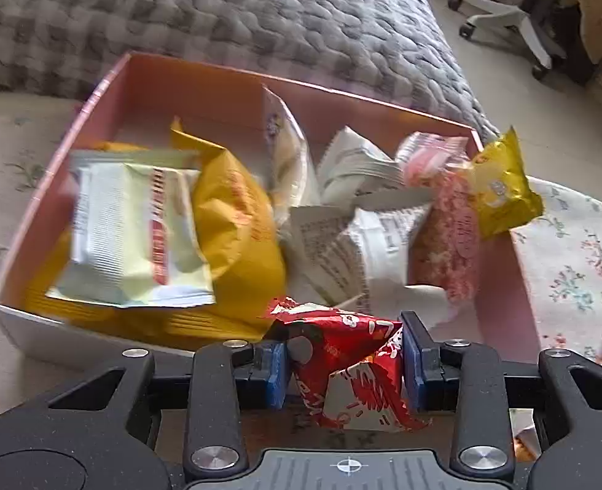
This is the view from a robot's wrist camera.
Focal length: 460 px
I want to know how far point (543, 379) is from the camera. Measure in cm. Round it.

9 cm

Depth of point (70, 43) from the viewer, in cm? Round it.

27 cm

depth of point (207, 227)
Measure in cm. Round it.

20 cm

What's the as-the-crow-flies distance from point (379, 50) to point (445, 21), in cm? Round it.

151 cm

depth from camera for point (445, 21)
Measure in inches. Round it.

61 in

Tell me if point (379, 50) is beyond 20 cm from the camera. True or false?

true

